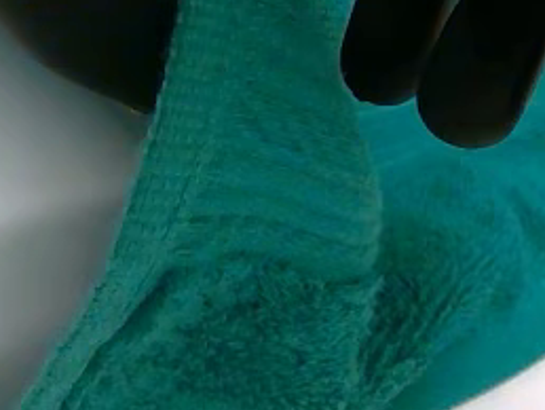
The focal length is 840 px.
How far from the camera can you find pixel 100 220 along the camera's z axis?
18.8 cm

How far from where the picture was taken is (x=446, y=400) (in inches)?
7.87

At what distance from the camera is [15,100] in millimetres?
198

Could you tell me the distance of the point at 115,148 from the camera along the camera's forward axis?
20.2cm

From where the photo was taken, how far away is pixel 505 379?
21.5cm

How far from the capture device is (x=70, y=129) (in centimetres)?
19.8

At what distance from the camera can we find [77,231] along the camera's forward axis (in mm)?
183

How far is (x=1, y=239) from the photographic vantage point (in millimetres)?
174

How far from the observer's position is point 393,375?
189 mm
